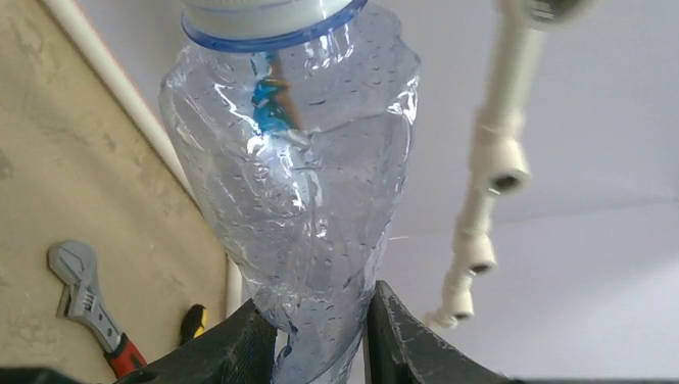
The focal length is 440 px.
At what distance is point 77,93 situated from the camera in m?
0.454

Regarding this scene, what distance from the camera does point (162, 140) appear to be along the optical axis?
0.596 meters

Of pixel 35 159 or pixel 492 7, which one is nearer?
pixel 35 159

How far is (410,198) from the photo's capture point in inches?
31.50

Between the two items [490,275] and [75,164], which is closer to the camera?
[75,164]

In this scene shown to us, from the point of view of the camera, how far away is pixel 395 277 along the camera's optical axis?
875 millimetres

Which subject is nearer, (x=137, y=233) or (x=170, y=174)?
(x=137, y=233)

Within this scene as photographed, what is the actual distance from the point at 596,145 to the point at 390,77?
2.451 feet

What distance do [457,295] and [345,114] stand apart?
1.711 feet

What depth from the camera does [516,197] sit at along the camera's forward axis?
829 millimetres

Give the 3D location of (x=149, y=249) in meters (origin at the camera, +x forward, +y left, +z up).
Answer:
(0.552, 0.238, -0.073)

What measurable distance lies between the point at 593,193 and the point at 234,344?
0.901 m

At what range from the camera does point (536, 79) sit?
0.587 metres

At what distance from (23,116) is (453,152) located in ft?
1.803

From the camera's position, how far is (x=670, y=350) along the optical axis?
72.0cm

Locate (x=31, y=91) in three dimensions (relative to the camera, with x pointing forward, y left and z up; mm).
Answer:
(390, 268, 87)

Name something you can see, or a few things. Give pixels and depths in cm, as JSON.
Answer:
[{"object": "adjustable wrench", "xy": [88, 299], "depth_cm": 40.2}, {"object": "yellow-and-black screwdriver handle", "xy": [192, 323], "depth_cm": 60.7}]

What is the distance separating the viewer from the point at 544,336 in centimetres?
76.6
